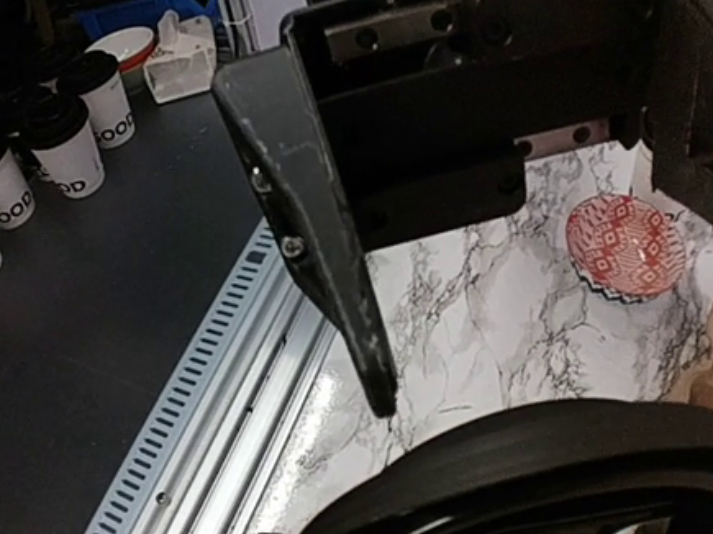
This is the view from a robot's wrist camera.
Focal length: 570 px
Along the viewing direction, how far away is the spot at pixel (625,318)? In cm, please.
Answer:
Roughly 48.9 cm.
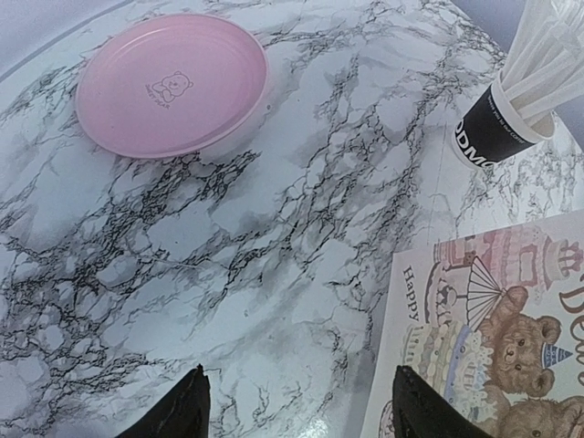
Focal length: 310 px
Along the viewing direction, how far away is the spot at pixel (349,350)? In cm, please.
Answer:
Roughly 24.7 cm.
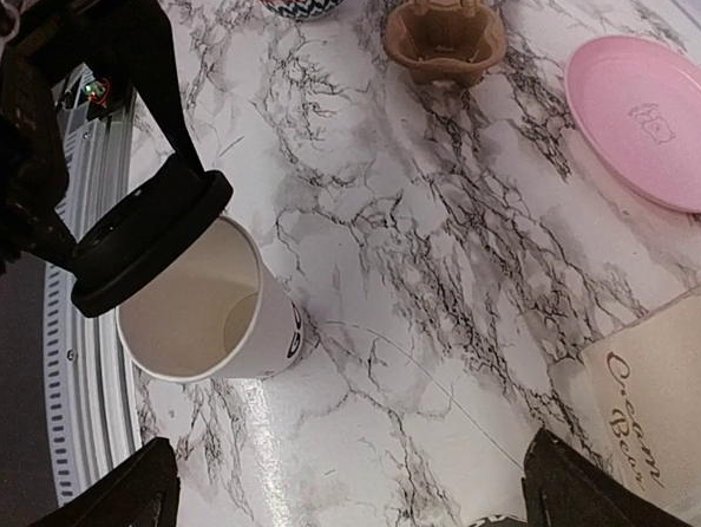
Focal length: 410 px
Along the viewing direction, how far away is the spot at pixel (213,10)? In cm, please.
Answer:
Roughly 46.5 cm.
